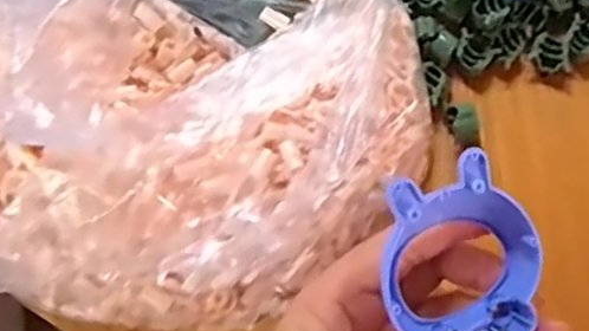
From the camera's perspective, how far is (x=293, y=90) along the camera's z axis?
1.073 ft

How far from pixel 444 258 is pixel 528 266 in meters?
0.037

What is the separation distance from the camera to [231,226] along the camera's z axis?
1.044ft

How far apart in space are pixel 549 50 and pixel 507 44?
2.1 centimetres

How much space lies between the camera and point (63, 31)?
341mm

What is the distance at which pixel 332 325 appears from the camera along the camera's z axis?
0.937ft

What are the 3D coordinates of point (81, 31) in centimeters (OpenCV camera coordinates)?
(-9.2, -6.0, 34.5)

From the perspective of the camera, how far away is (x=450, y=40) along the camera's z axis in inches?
13.86

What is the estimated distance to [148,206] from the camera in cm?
32.2

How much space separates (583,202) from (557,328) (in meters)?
0.084

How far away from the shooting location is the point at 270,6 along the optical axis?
1.157ft

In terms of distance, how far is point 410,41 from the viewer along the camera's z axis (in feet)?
1.111

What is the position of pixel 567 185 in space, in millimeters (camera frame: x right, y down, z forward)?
(129, 10, 336)

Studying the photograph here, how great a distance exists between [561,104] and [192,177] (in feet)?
0.578

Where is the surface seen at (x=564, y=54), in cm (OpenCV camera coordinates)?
(13.2, -5.4, 34.2)

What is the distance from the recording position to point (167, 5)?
358 mm

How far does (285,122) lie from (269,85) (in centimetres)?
1.7
